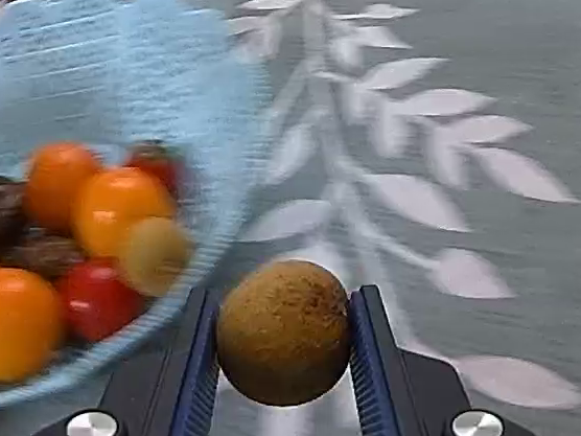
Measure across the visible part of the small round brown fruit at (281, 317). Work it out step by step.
Actual span ≈ 2.8 cm
Edges: (279, 261), (286, 408)
Apparent span = √((286 - 279)² + (408 - 261)²) = 147 px
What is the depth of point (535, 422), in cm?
16.8
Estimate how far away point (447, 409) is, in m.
0.084
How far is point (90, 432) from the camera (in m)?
0.076
